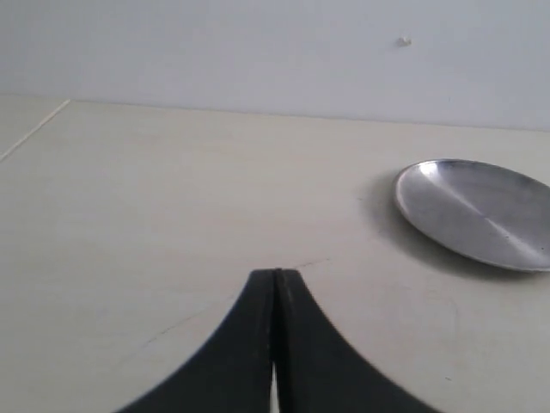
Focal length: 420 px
Query: Find the distance between the plate near (477, 211) and the camera. Answer in cm.
Result: Approx. 47.5 centimeters.
Query: How far into the scene is the spot at pixel (88, 168), counting from the camera? Answer in cm.
Result: Approx. 52.4 centimeters.
Query: Determine whether the spot at pixel (256, 223) is positioned at a distance of less than 70 centimeters from the camera.
Result: Yep.
Query: Is the spot at pixel (305, 248) more than 21 centimeters from where the picture was taken?
Result: Yep.
Query: Note to self: check how much farther the spot at pixel (416, 145) is from the camera than the spot at pixel (303, 329). Answer in cm.
Result: Approx. 53.0 centimeters.
Query: What's the as-the-crow-flies distance from the spot at pixel (303, 329) to the plate near (477, 211)? Answer in cm.
Result: Approx. 44.9 centimeters.
